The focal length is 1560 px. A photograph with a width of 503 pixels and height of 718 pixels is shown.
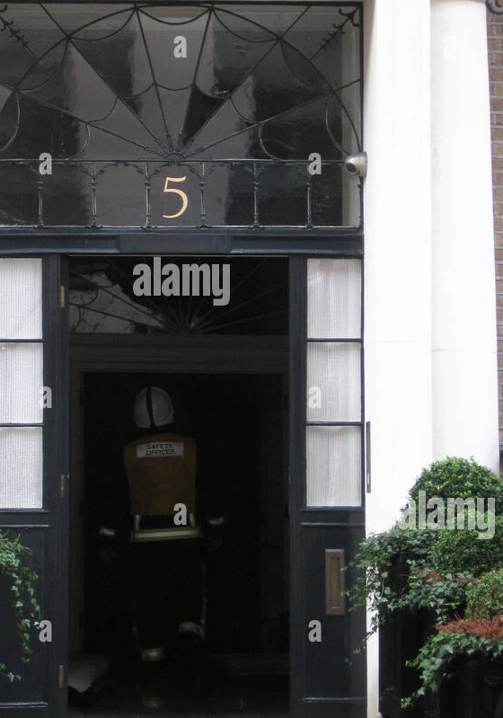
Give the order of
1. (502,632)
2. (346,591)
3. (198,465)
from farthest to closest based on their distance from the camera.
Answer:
(198,465), (346,591), (502,632)

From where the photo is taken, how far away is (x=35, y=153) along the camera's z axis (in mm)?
8673

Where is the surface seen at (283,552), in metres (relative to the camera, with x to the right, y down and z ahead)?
(0.28, 1.68, 13.58)

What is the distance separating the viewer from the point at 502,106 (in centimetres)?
892

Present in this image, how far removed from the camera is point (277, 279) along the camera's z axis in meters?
13.4

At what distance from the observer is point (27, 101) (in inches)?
342

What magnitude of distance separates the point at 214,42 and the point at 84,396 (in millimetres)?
5645

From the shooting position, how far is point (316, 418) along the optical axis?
8777 mm

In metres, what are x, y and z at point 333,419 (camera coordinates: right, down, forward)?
(0.46, 0.34, 8.79)

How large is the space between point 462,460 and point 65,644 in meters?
2.41

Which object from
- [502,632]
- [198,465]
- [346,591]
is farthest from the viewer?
[198,465]

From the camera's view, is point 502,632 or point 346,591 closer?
point 502,632

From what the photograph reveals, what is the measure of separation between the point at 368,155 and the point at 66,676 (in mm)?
3571

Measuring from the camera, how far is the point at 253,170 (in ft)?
29.0

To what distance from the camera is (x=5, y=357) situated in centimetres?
861

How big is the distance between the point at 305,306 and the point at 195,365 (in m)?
4.96

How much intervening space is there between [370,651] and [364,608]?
234 millimetres

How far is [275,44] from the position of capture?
29.2 feet

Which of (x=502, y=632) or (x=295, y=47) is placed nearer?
(x=502, y=632)

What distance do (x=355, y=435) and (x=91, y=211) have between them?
195 centimetres

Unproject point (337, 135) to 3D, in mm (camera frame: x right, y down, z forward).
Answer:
(492, -1284, 8934)

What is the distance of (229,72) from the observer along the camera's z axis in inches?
349
